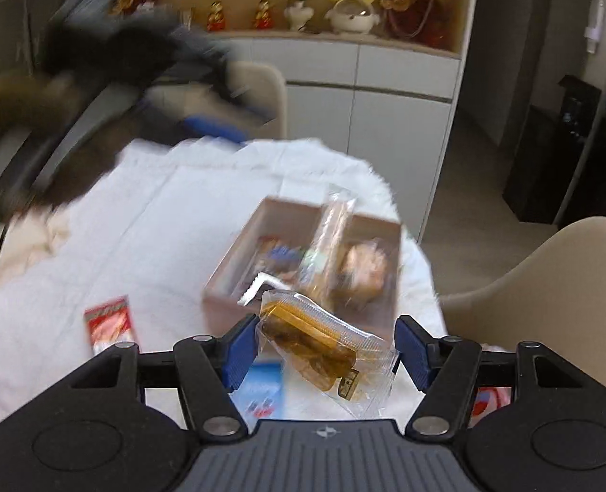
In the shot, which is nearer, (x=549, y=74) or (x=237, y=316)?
(x=237, y=316)

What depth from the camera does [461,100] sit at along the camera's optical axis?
135.36 inches

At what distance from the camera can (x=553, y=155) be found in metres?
1.70

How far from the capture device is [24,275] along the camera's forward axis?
1.461 feet

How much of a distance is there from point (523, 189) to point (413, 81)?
1.23 meters

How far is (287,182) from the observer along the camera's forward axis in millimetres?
666

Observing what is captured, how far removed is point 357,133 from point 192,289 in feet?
3.97

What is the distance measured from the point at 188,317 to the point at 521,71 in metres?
3.18

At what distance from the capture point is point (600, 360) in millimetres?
370

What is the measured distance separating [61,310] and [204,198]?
31.9 centimetres

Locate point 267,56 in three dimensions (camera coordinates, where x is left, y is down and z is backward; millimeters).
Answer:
(157, -773, -1306)

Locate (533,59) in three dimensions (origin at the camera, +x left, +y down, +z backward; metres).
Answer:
(-1.941, -1.603, -2.241)

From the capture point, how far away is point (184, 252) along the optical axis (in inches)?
19.94

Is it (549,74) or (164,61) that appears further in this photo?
(549,74)

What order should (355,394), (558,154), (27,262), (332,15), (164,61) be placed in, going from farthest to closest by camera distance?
(558,154), (332,15), (27,262), (164,61), (355,394)

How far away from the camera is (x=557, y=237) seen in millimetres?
578

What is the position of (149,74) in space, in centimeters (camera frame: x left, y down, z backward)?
(10.3, -11.1, -19.9)

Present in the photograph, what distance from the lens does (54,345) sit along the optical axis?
14.17 inches

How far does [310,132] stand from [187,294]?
1191 mm

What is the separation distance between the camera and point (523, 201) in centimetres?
197.4

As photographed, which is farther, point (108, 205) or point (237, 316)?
point (108, 205)

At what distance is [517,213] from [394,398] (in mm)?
2203

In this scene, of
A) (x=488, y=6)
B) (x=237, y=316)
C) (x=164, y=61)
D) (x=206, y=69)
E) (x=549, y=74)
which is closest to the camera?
(x=164, y=61)
